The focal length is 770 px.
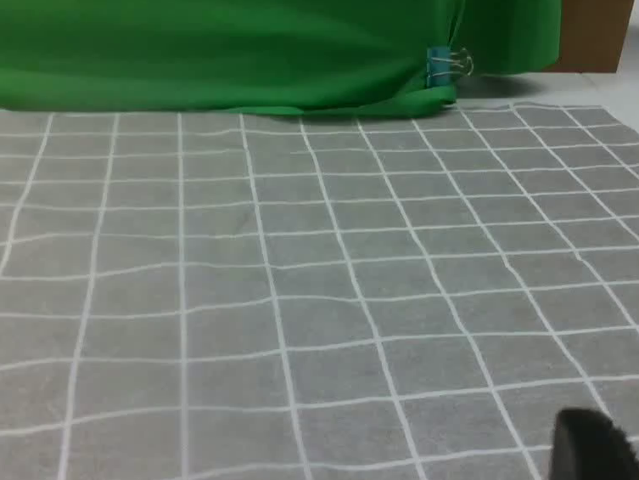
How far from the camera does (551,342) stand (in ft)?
1.29

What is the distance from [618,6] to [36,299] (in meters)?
0.62

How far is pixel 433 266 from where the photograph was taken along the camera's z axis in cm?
45.9

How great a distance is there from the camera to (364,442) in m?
0.33

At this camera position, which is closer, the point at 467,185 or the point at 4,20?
the point at 467,185

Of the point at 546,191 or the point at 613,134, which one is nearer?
the point at 546,191

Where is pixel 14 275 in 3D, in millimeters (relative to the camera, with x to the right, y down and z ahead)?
(-167, 20, 439)

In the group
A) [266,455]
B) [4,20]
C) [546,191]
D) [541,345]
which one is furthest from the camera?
[4,20]

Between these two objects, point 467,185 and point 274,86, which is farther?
point 274,86

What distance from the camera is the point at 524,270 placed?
45.6 cm

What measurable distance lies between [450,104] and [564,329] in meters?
0.34

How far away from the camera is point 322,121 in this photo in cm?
65.6

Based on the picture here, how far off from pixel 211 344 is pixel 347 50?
0.35 m

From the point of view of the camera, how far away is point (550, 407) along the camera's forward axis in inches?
13.75

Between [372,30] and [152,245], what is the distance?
0.29m

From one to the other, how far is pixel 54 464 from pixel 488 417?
185 mm

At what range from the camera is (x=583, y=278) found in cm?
45.0

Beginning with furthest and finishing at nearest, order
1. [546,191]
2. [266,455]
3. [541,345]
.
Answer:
[546,191]
[541,345]
[266,455]

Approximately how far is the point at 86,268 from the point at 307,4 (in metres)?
0.31

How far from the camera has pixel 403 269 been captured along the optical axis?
0.45 m

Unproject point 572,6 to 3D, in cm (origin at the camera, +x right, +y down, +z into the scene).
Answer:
(25.1, -23.2, 75.6)

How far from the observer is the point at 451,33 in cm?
66.5

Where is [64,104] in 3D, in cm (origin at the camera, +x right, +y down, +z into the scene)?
(-20.8, -11.1, 65.5)
